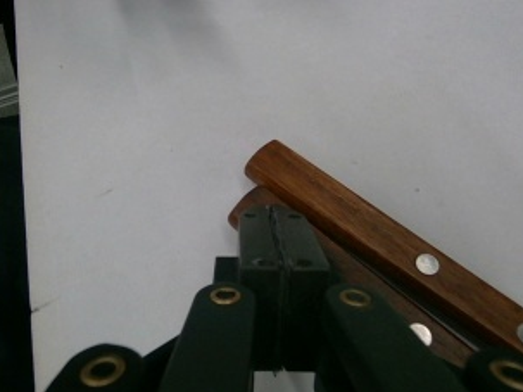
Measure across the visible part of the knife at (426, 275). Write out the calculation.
True size ≈ 1.4 cm
Edges: (412, 297), (442, 253)
Size in the image = √((442 − 412)² + (297 − 253)²) = 53 px
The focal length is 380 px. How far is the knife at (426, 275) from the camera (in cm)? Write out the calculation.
Depth = focal length × true size ÷ size in the image = 380 × 1.4 ÷ 53 = 10.0 cm
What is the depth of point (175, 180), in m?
0.135
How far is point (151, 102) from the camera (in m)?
0.155
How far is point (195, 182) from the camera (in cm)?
13.4
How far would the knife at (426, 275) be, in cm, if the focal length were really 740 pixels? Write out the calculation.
Depth = focal length × true size ÷ size in the image = 740 × 1.4 ÷ 53 = 19.5 cm
